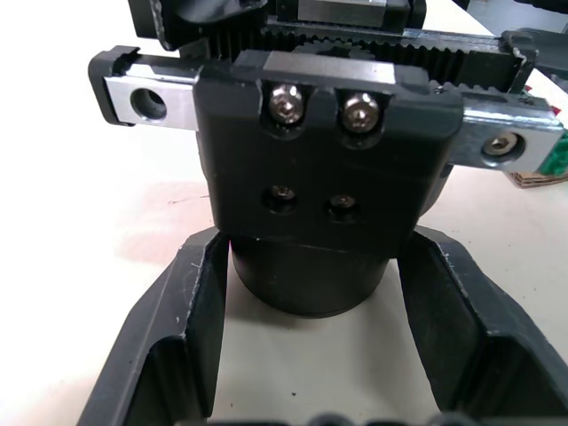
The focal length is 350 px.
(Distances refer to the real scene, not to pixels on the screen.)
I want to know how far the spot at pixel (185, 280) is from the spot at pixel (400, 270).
0.053 meters

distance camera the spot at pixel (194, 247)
0.074 meters

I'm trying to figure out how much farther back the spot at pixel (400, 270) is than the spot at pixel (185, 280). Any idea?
0.024 meters

